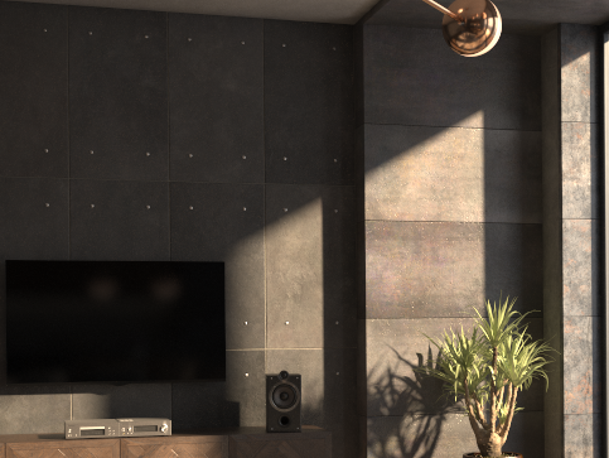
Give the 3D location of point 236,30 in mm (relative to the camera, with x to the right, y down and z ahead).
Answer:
(-412, -1199, 6963)

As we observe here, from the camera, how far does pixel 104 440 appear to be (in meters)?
6.03

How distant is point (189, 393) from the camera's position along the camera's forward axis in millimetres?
6689

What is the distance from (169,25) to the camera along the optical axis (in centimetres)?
686

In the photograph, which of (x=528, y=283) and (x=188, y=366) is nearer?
(x=188, y=366)

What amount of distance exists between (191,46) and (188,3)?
285 millimetres

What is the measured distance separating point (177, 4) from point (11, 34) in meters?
0.97

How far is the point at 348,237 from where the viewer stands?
7021 millimetres

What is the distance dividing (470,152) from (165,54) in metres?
1.97

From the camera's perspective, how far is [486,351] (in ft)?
22.2

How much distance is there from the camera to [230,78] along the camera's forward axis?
693 cm

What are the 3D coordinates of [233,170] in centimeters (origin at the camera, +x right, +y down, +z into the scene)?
(-43, -35, 688)

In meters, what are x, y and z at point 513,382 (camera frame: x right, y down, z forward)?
(1.22, 0.89, 6.40)

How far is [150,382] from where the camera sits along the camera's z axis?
655cm

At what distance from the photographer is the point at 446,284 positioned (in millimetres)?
6950

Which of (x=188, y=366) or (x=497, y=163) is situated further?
(x=497, y=163)

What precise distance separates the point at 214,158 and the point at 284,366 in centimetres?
134

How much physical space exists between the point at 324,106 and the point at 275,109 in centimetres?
32

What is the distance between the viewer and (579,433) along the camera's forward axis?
22.0 ft

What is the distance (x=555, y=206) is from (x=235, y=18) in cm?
229
